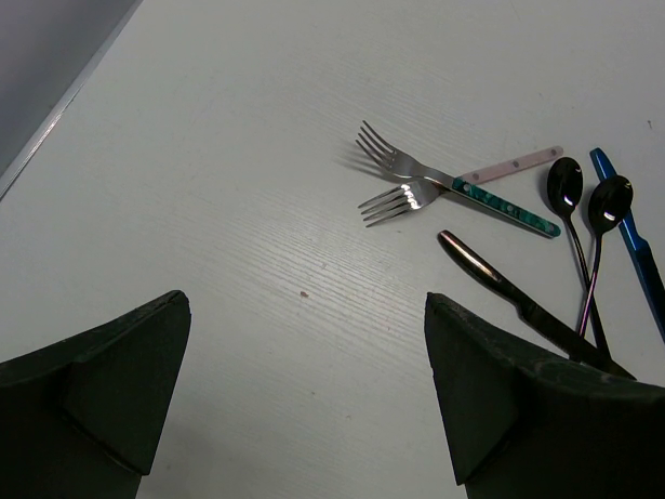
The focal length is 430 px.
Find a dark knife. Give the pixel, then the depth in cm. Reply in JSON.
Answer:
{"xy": [513, 294], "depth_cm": 37.8}

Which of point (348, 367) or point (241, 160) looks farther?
point (241, 160)

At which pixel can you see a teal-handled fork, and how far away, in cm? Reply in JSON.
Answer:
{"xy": [507, 206], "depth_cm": 38.6}

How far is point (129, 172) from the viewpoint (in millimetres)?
351

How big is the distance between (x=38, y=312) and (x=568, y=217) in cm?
46.4

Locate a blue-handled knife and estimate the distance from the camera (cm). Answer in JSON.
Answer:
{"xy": [635, 244], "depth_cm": 41.3}

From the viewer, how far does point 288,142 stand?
14.93 inches

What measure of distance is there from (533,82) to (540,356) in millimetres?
430

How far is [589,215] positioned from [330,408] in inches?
11.82

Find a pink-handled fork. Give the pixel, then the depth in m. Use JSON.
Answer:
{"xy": [518, 162], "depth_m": 0.405}

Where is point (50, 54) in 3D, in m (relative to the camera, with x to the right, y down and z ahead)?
(-0.242, -0.167, 0.354)

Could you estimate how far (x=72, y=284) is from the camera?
32.5 centimetres

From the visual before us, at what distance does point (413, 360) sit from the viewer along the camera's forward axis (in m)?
0.356

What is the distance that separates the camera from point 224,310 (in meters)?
0.340

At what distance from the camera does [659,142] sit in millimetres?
448

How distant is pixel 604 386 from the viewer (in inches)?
2.70

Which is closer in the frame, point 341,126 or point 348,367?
point 348,367

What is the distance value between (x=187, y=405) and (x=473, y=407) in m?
0.276

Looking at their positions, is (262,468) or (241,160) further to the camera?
(241,160)

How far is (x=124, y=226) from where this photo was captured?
0.341 metres

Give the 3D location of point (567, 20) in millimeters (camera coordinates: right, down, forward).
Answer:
(254, -248, 463)
